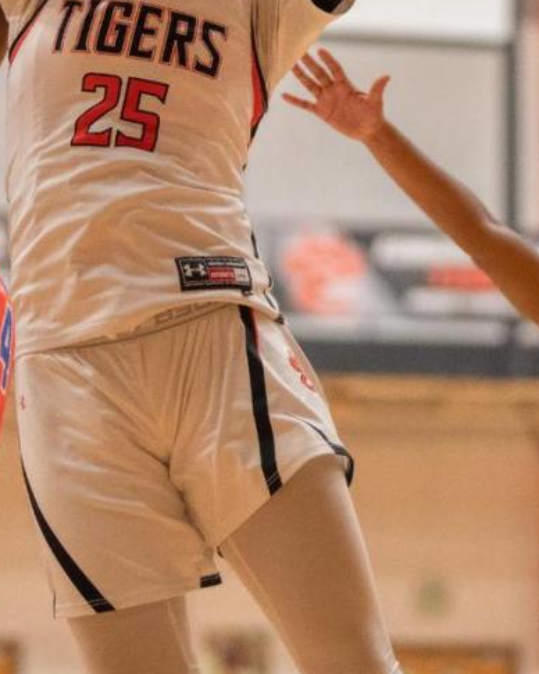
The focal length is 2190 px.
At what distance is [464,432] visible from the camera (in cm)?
1914

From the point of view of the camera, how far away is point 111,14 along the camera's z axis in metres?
3.43

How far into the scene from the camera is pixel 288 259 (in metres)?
17.2

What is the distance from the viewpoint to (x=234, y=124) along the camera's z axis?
3.50m

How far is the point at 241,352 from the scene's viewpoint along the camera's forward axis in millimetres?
3352

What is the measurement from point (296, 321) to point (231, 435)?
1380 cm

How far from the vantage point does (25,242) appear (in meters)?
3.44

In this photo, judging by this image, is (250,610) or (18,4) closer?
(18,4)

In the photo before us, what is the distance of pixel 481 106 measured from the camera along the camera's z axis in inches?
746

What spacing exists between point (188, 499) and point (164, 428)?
0.40 ft

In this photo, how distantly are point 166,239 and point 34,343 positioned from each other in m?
0.28

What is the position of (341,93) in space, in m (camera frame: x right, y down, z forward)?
(0.14, -0.46, 4.14)

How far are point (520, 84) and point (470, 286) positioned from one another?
260 cm

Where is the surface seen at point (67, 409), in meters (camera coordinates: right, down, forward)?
(-0.31, 0.11, 3.35)

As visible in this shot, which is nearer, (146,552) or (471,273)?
(146,552)

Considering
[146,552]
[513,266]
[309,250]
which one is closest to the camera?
[146,552]

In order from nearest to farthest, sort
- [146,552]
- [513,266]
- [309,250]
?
[146,552] < [513,266] < [309,250]

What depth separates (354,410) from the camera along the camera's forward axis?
18927 millimetres

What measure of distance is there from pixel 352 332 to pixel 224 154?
45.0ft

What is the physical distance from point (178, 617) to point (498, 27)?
49.2 ft

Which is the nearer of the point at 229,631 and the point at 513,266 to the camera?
the point at 513,266

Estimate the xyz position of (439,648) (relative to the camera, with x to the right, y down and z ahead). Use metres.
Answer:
(1.47, 2.69, 18.96)

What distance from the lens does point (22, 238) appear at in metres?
3.46
